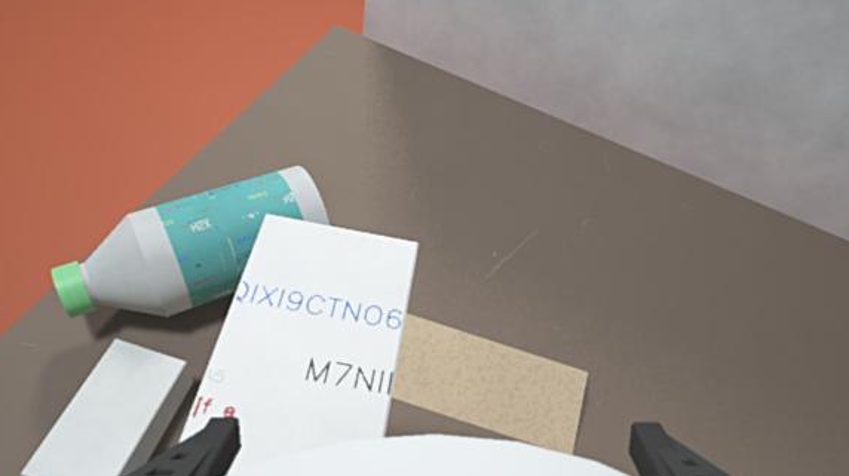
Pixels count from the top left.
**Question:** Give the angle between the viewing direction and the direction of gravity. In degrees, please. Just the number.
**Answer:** 38

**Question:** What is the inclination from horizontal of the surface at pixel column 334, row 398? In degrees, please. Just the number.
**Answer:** 0

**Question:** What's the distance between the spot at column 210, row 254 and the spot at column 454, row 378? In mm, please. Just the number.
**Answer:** 167

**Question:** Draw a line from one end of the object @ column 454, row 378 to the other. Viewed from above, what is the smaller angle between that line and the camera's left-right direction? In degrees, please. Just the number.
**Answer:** 16

